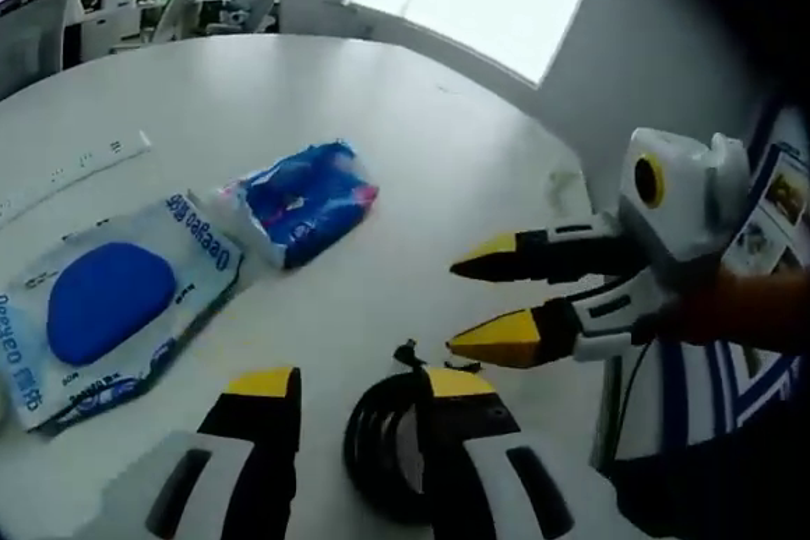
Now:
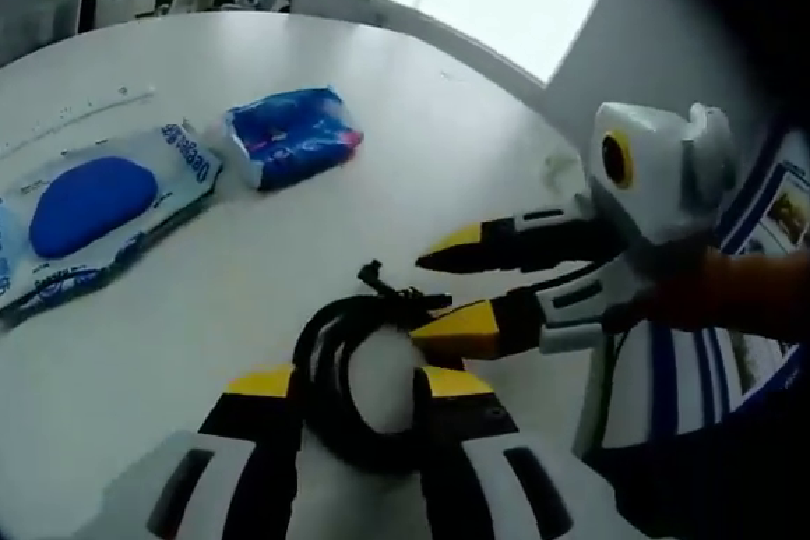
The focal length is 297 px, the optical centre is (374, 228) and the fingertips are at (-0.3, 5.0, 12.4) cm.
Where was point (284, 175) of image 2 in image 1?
[306, 250]
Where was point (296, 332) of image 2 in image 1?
[345, 416]
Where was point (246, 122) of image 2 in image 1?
[260, 195]
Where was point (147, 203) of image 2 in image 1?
[168, 297]
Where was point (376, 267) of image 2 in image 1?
[411, 346]
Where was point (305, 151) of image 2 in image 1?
[324, 221]
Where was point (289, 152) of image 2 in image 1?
[310, 227]
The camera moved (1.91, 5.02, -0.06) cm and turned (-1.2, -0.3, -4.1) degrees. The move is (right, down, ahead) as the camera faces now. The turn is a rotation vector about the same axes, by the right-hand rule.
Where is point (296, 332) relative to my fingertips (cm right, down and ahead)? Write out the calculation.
In image 1: (345, 416)
Lens distortion: too large to triangulate
Depth ≈ 15.6 cm
Right of the camera ≈ -4.4 cm
Down from the camera ≈ 5.9 cm
Offset = (right, down, depth) − fingertips = (-4.4, 5.9, 15.6) − (-0.3, 5.0, 12.4) = (-4.1, 0.9, 3.2) cm
Between the fingers? no
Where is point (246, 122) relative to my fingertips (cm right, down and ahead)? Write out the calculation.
In image 1: (260, 195)
Lens distortion: too large to triangulate
Depth ≈ 22.2 cm
Right of the camera ≈ -10.8 cm
Down from the camera ≈ -8.9 cm
Offset = (right, down, depth) − fingertips = (-10.8, -8.9, 22.2) − (-0.3, 5.0, 12.4) = (-10.5, -13.9, 9.8) cm
Between the fingers? no
